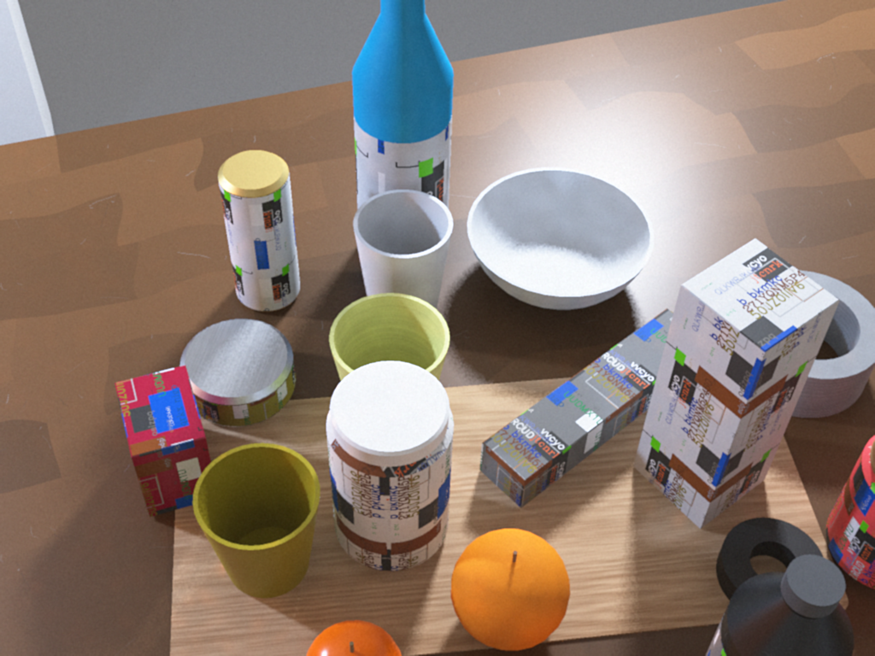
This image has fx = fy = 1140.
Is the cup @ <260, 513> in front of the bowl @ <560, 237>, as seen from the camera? yes
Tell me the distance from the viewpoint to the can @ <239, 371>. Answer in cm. ~85.5cm
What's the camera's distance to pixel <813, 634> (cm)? ~60.3cm
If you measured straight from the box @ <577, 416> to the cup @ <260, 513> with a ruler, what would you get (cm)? ~23.7cm
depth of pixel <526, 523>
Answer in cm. ~81.4cm
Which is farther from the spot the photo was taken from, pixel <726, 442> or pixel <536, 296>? pixel <536, 296>
